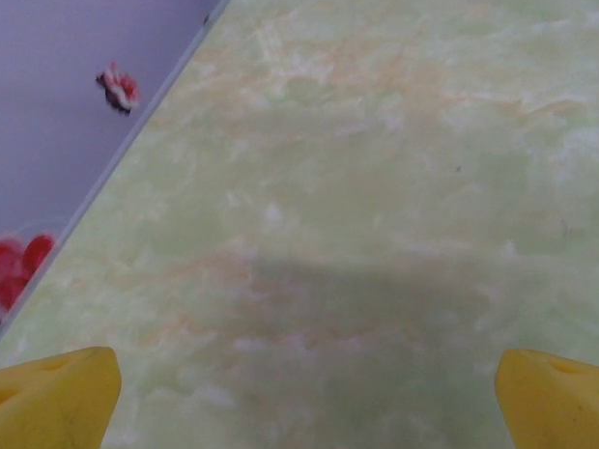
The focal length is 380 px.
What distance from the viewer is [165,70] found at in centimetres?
38.1

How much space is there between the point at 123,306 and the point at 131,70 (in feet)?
0.798

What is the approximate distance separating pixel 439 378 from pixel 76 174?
31.0 cm

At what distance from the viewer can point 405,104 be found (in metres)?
0.223

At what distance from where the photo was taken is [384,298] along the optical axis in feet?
0.545

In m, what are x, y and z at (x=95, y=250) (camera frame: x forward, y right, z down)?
(0.228, -0.123, 0.016)

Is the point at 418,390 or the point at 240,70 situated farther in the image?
the point at 240,70

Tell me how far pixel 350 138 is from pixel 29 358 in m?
0.211

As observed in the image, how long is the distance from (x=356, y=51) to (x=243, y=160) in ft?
0.369

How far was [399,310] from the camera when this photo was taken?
0.161 m

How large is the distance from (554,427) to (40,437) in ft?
0.318

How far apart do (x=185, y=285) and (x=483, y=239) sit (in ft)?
0.480

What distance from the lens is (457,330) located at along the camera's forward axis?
0.496 ft

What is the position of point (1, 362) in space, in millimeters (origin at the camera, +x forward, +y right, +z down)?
(202, -159, 74)

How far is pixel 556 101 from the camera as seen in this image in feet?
0.644

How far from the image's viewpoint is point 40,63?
0.908 feet

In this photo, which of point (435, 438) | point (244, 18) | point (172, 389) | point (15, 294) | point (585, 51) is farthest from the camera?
point (244, 18)

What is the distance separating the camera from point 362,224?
189 mm

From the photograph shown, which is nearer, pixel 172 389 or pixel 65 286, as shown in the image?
pixel 172 389

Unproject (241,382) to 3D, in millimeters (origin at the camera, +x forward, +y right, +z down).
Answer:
(163, -25, 68)

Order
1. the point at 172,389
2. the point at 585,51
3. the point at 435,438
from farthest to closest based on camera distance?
the point at 585,51, the point at 172,389, the point at 435,438

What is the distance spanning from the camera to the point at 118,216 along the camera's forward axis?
0.782ft

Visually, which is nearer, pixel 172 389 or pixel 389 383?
pixel 389 383
